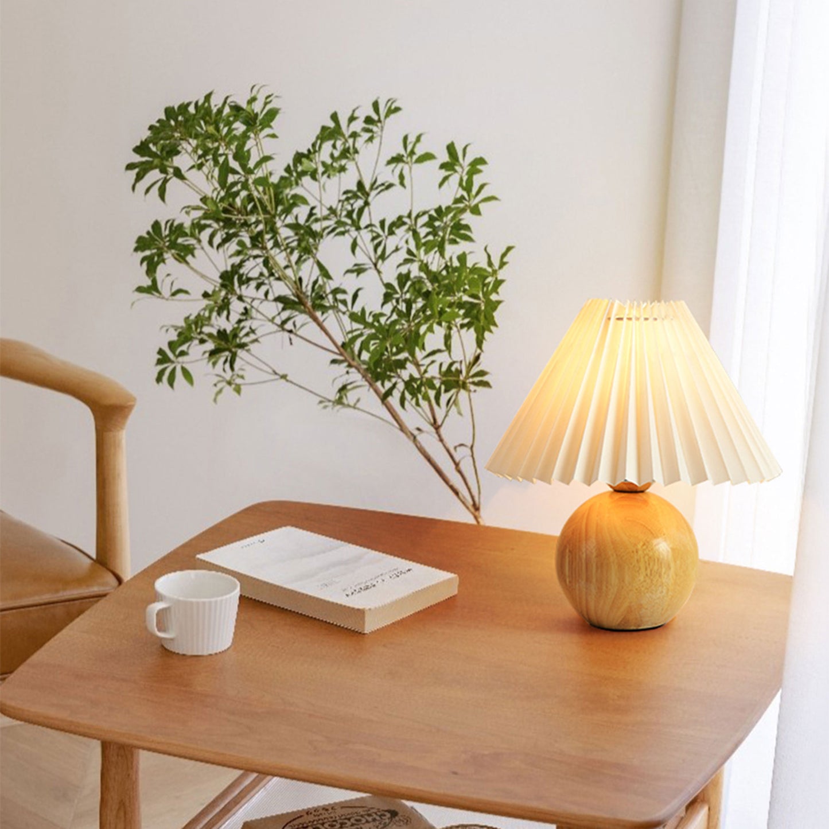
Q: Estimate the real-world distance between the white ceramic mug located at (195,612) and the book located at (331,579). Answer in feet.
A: 0.6
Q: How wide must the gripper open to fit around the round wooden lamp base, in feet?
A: 0.5
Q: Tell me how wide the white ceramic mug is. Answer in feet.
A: 0.3
